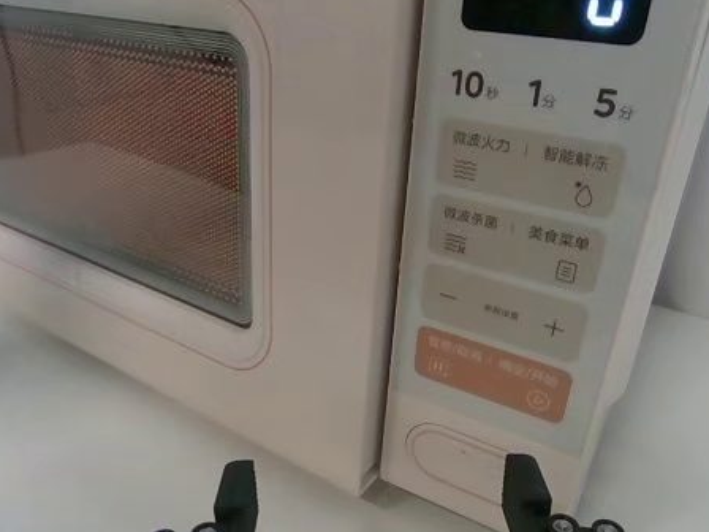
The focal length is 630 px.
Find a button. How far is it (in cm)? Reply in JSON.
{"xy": [538, 322], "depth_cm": 21.6}
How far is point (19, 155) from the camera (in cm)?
33.7
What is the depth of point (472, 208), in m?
0.213
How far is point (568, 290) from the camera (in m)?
0.206
